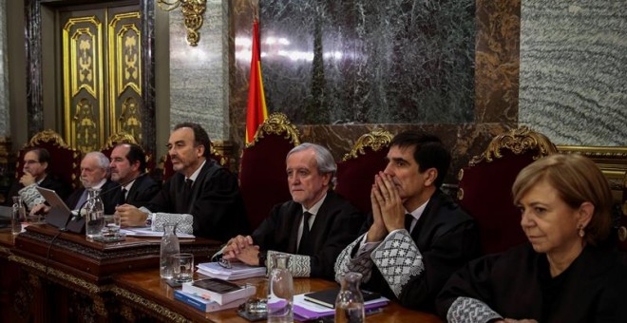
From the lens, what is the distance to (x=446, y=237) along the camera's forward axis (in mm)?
2254

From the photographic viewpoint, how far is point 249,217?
3822 mm

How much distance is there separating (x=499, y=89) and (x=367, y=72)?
3.03 feet

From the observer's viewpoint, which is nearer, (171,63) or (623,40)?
(623,40)

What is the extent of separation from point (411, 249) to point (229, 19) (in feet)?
10.5

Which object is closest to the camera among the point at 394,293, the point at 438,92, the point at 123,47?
the point at 394,293

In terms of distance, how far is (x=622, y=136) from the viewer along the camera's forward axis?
8.86 feet

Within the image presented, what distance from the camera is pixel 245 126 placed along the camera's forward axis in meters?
4.82

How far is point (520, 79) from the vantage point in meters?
3.08

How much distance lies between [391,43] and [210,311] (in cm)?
230

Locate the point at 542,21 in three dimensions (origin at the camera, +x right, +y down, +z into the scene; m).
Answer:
(1.07, -0.65, 2.96)

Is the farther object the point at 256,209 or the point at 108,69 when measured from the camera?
the point at 108,69

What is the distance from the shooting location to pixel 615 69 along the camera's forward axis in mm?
2715

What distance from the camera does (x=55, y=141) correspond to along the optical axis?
17.6 ft

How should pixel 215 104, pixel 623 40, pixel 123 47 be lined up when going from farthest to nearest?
pixel 123 47, pixel 215 104, pixel 623 40

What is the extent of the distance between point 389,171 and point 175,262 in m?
0.89

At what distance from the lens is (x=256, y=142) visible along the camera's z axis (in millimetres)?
3832

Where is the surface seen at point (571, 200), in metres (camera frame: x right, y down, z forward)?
(0.70, 0.11, 1.73)

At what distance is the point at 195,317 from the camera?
201cm

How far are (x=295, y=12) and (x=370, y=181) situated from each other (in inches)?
69.3

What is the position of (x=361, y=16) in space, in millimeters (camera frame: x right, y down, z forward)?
(301, -910, 3990)

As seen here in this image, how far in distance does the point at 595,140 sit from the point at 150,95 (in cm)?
386

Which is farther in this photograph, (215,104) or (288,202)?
(215,104)
